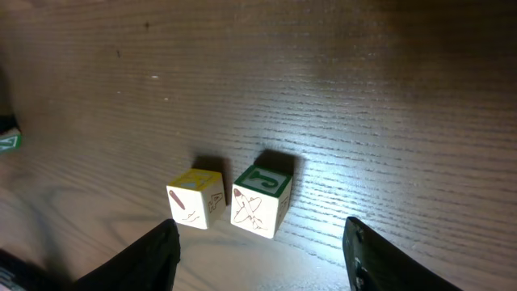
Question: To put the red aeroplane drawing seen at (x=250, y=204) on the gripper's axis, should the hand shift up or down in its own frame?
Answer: Down

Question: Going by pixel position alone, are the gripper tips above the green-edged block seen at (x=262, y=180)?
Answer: No

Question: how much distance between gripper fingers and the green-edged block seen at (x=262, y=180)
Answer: About 6.8 centimeters

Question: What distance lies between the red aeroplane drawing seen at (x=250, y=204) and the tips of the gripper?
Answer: About 6.0 centimeters

